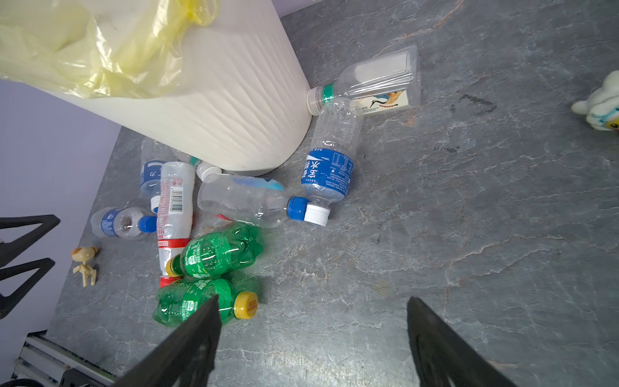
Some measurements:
Prompt: Gripper yanks the long bottle @ (x=381, y=82) sideways, camera view: which way does it go, right or left?
Response: left

Prompt: With the photo rotated by two full turns, is the long bottle @ (x=381, y=82) to the left or right of the green-banded bottle @ (x=218, y=253)?
Response: right

Prompt: Sorting by position in the frame with the highest in the image listed first, which of the long bottle @ (x=381, y=82) or the green-banded bottle @ (x=218, y=253) comes first?
Response: the long bottle

